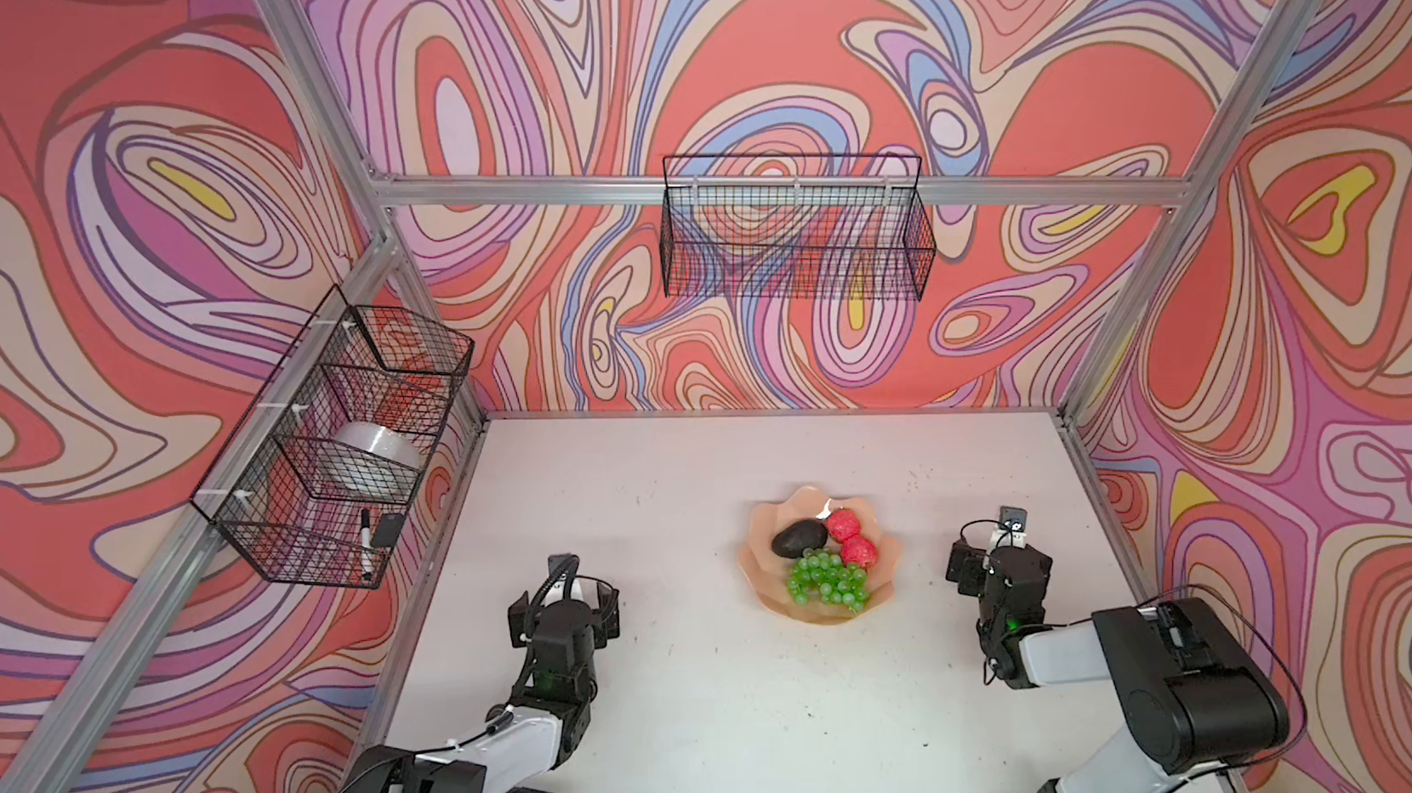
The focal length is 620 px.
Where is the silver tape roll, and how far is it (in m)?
(390, 444), 0.750 m
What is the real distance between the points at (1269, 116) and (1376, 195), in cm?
22.8
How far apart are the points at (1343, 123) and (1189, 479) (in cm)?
47.1
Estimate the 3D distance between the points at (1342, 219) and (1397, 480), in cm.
30.2
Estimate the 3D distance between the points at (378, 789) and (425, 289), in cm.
84.4
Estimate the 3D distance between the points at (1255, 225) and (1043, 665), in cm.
66.2
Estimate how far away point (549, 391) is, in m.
1.23
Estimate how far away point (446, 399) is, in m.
0.81
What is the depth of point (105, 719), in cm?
50.8
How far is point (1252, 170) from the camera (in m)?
0.84
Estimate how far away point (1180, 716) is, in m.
0.47
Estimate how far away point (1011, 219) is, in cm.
99.2
